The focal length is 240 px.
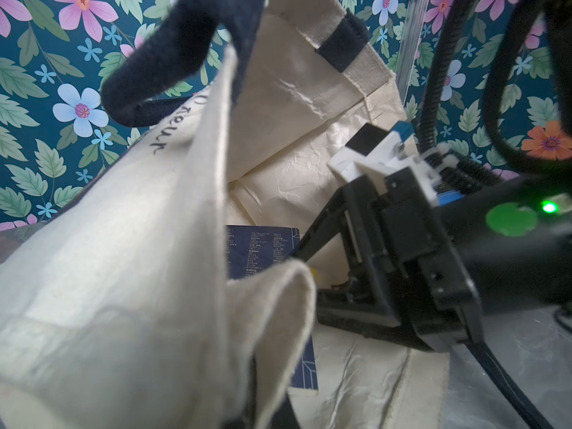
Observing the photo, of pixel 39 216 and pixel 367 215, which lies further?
pixel 39 216

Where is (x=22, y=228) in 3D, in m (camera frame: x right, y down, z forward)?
(-0.517, 0.025, 0.417)

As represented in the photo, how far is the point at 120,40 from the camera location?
414 mm

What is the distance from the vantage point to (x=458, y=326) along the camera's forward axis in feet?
0.382

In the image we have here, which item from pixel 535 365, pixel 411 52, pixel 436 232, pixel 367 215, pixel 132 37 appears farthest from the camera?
pixel 411 52

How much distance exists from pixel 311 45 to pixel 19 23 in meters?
0.497

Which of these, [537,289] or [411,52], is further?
[411,52]

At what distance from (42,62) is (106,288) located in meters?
0.545

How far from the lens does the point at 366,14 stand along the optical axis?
63.2 cm

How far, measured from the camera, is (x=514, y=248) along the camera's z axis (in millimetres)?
110

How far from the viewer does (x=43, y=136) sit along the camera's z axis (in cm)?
40.5

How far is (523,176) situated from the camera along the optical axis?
0.122 meters

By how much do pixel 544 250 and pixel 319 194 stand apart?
0.620 feet

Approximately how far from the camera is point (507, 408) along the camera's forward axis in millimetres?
211

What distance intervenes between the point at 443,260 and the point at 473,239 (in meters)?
0.028

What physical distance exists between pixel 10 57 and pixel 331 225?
57.0cm

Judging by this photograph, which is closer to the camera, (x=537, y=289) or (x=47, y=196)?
(x=537, y=289)

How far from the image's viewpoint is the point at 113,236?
0.217 ft

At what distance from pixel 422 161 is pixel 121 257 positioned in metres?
0.179

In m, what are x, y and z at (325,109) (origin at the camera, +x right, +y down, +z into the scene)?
(0.036, -0.094, 0.236)

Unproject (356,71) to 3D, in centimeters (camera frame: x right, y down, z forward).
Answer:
(5.7, -11.0, 20.6)

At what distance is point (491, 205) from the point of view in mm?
120

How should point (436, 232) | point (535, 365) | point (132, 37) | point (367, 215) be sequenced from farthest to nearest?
point (132, 37)
point (535, 365)
point (367, 215)
point (436, 232)
